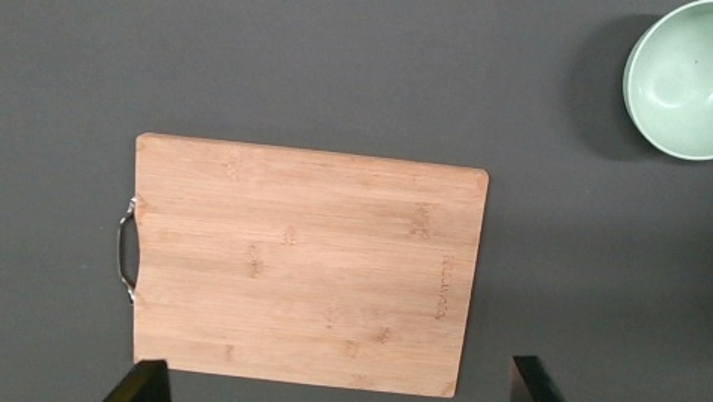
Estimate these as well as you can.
The bamboo cutting board at pixel [312, 267] measures 12.7 in across.
The depth of the bamboo cutting board at pixel [312, 267] is 22.3 in.
